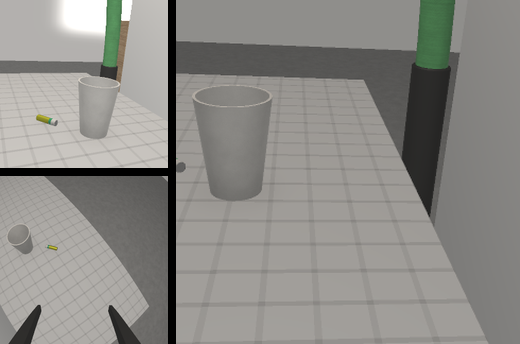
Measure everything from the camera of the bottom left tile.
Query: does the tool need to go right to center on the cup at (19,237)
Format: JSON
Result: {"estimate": false}
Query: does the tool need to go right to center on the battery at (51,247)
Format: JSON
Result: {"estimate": false}
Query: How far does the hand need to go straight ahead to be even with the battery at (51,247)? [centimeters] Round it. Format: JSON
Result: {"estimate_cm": 34}
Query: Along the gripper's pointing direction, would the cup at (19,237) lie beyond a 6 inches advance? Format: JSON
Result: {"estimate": true}
